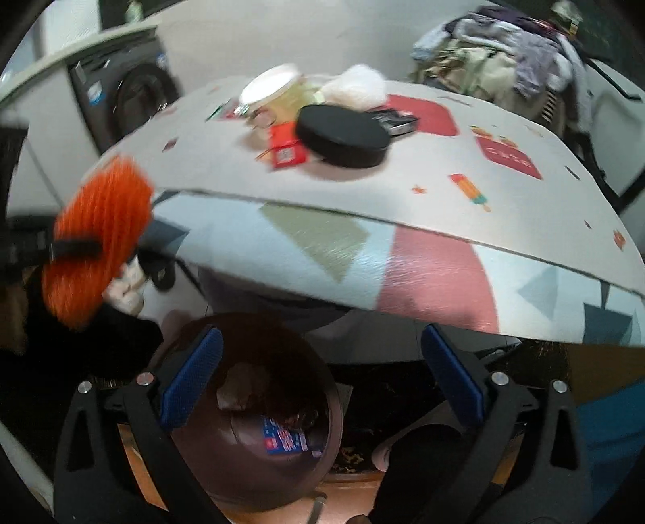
(1) From the camera's point of view, which is nearer: the dark brown round plastic bin at pixel (258,423) or the spot at pixel (151,94)?
Solution: dark brown round plastic bin at pixel (258,423)
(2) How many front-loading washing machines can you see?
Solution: You can see one front-loading washing machine.
(3) Which has the larger distance to the camera, the spot at pixel (264,334) or the blue printed wrapper at pixel (284,437)?
Solution: blue printed wrapper at pixel (284,437)
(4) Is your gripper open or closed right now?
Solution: Your gripper is open.
(5) Give me the range from the camera to the spot at pixel (319,262). [cm] Just the number.
Solution: 15.9
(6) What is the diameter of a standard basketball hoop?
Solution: 18 inches (about 46 cm)
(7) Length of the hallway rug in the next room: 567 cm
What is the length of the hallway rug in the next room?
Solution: The hallway rug is 567 cm long.
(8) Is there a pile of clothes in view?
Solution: Yes, there is.
